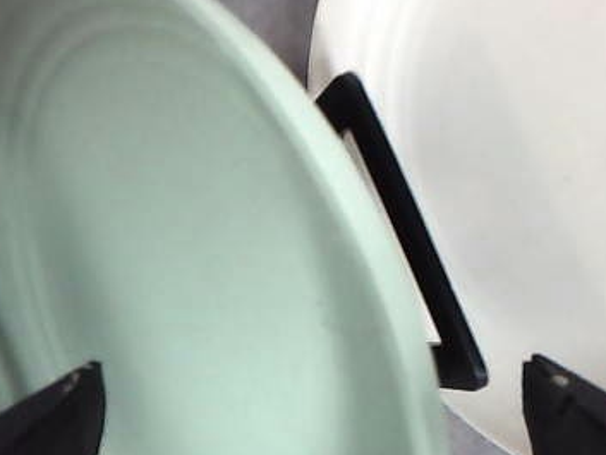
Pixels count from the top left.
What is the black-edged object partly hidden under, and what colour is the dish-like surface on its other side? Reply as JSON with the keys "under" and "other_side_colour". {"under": "pale green plate", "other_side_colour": "white"}
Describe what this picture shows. A close-up from a gripper camera shows a pale green plate in front of a black-edged object and a white, dish-like surface, with dark gripper tips at the lower corners.
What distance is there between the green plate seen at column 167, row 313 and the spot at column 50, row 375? 7.2 cm
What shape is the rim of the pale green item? Round and curved
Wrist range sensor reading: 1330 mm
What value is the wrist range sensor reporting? The wrist range sensor is reporting 1330 mm.
